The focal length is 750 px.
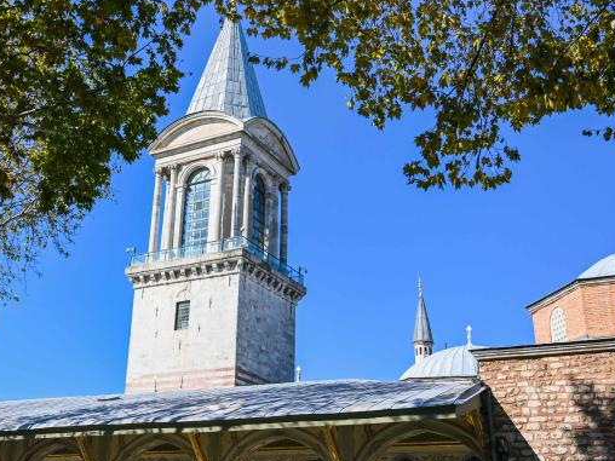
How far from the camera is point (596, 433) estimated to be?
12758mm

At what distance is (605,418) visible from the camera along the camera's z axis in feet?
42.1

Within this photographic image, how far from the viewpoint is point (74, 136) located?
10.3m

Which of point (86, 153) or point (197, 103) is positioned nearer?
point (86, 153)

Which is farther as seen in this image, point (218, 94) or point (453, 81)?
point (218, 94)

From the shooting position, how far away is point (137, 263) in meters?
30.4

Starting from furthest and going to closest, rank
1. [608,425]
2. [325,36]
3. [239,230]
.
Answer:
[239,230]
[608,425]
[325,36]

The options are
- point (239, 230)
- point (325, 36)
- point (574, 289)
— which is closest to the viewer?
point (325, 36)

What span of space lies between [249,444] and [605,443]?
6074 mm

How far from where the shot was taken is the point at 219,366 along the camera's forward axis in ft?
89.7

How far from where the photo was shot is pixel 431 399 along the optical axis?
12.4 meters

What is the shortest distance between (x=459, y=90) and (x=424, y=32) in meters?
1.25

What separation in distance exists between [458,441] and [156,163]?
2145 cm

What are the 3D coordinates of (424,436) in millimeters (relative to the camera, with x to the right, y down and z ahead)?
(2201, 3977, 15621)

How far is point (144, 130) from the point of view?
10683 mm

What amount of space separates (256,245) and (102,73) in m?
20.3

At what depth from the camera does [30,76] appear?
30.9 ft

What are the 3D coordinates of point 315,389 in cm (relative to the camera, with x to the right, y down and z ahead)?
(11, 348, 1724)

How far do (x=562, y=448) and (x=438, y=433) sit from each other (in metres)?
2.01

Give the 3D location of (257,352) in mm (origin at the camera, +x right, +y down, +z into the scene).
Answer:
(-1958, 4525, 28600)

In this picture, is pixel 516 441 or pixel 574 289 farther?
pixel 574 289

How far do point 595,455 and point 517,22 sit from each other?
6733mm

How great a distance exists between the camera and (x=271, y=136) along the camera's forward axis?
32343 mm
